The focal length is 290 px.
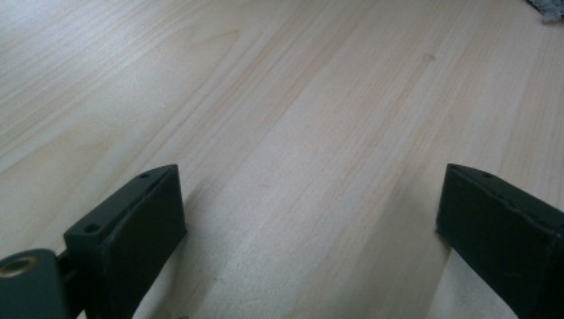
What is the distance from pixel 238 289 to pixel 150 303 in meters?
0.03

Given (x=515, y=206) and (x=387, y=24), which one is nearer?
(x=515, y=206)

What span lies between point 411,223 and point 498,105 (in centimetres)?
7.1

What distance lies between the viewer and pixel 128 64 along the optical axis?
132 millimetres

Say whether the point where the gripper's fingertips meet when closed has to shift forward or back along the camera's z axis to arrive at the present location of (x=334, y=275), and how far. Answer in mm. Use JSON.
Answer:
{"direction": "back", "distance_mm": 22}

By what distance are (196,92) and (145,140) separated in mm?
30

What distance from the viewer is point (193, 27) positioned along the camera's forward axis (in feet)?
0.47

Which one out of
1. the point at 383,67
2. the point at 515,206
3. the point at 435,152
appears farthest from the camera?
the point at 383,67

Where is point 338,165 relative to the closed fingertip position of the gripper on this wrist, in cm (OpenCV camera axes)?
(1.1, -0.4, -0.4)

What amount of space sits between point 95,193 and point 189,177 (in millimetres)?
34

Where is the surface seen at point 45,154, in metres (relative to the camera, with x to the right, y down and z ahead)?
(-0.090, -0.002, 0.110)

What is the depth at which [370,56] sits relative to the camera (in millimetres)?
136

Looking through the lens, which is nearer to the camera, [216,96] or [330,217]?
[330,217]

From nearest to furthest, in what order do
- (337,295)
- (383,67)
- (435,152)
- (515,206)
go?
(515,206), (337,295), (435,152), (383,67)

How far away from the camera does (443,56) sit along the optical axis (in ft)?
0.45

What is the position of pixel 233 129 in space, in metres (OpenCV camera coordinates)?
(-0.019, -0.012, 0.116)

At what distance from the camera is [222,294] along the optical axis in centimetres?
8.7

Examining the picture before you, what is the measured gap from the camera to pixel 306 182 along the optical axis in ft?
0.34

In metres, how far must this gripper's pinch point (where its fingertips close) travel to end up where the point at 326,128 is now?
0.02

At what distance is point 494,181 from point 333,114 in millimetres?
62

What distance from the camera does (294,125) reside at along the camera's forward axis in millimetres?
117

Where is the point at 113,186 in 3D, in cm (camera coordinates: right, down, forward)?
(-6.0, 1.0, 10.4)

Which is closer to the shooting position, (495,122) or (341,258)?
(341,258)

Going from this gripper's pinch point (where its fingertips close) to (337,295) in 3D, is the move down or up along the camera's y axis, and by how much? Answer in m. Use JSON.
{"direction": "down", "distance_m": 0.035}

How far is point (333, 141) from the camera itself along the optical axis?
4.47 inches

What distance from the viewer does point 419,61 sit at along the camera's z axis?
13.5 cm

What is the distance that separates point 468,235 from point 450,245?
2.1 centimetres
